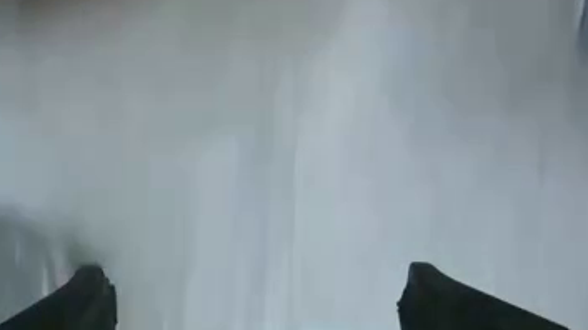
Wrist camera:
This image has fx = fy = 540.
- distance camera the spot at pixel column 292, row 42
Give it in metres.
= 0.243
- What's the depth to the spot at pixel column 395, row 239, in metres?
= 0.199
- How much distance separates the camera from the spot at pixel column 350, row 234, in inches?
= 8.0
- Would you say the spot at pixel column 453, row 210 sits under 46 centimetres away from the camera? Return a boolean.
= True
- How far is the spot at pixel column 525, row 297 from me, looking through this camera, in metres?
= 0.183
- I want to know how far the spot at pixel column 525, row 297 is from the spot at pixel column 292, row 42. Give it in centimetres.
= 13.5
